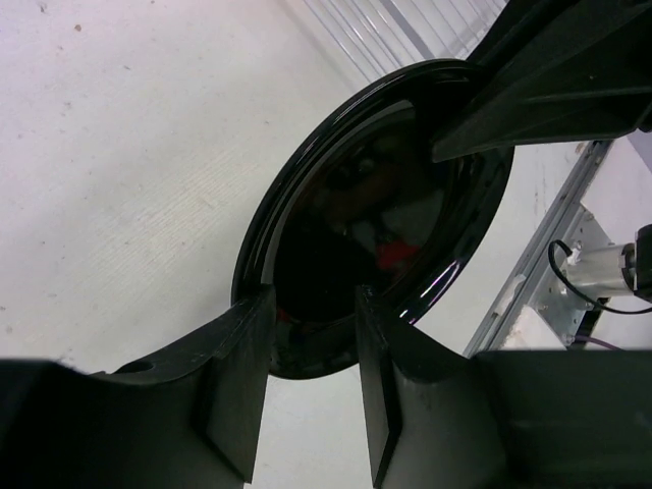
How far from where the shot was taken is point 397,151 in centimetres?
15.9

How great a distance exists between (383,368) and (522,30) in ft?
0.419

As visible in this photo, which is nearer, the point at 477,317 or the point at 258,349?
the point at 258,349

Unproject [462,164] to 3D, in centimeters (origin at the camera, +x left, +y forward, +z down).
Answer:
(-6.2, 18.6, -4.0)

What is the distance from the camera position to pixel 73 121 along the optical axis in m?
0.316

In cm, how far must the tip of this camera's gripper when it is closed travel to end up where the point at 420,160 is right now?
7.4

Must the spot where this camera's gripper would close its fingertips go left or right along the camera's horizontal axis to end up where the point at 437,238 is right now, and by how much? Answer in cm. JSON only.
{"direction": "right", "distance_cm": 6.3}

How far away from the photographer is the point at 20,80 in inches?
11.98

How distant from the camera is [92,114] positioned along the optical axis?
0.323m

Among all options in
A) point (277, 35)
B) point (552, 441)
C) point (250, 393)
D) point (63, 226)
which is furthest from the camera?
point (277, 35)

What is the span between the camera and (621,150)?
0.649 m

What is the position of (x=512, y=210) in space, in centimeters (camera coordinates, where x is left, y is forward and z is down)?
(-24.5, 52.7, -5.2)

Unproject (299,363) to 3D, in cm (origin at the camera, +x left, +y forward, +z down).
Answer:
(1.3, 17.4, 5.0)

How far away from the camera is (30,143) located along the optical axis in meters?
0.301

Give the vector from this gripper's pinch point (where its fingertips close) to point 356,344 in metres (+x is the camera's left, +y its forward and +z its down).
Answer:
(-0.019, 0.046, 0.030)

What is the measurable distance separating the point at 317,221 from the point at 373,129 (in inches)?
1.65

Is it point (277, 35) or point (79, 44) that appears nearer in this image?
point (79, 44)

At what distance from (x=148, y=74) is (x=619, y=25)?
1.145ft

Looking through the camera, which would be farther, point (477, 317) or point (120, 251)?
point (477, 317)

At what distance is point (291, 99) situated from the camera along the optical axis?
40.7 cm

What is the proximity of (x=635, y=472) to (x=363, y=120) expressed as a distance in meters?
0.115

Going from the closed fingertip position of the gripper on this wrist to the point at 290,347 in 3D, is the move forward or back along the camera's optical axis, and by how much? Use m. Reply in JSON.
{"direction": "forward", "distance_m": 0.021}

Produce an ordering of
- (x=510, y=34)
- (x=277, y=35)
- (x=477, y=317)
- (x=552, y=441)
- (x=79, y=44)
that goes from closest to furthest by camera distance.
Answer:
(x=552, y=441) → (x=510, y=34) → (x=79, y=44) → (x=277, y=35) → (x=477, y=317)

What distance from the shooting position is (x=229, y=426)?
8.7 centimetres

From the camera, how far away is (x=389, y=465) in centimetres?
7.3

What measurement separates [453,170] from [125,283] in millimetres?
263

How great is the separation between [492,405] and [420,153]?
0.479ft
